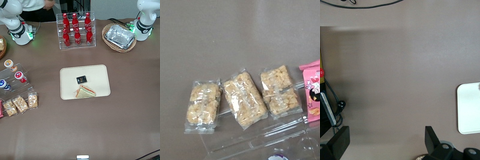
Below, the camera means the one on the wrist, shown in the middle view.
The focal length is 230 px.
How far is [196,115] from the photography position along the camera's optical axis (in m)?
0.517

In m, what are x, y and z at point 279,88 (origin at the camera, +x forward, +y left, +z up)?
(0.488, -0.084, -0.017)

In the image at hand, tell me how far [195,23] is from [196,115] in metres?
0.204

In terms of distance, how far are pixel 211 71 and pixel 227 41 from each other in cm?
7.7

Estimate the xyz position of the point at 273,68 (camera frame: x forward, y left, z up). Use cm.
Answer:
(52.1, -7.6, 2.5)

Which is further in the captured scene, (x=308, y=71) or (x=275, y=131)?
(x=275, y=131)

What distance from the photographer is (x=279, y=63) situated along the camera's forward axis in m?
0.518

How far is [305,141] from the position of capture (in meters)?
0.515

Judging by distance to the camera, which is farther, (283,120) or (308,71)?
(283,120)

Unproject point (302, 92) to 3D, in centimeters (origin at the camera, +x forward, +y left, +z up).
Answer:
(50.6, -14.1, -2.7)

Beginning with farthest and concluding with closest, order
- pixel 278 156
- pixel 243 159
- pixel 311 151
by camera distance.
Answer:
pixel 243 159
pixel 311 151
pixel 278 156

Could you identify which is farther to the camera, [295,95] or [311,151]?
[311,151]

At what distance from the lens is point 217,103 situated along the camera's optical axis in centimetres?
52.8

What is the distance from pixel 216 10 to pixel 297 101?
0.267 m

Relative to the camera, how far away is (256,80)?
532 millimetres

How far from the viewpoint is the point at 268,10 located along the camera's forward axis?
51.7 centimetres

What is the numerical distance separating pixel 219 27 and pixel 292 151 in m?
0.328

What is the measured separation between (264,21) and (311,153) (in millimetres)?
318

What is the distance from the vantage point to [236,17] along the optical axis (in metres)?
0.534

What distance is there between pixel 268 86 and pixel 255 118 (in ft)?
0.239

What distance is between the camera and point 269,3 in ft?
1.692

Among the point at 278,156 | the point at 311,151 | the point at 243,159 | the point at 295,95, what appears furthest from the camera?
the point at 243,159

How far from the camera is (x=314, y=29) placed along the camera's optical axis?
1.632 ft
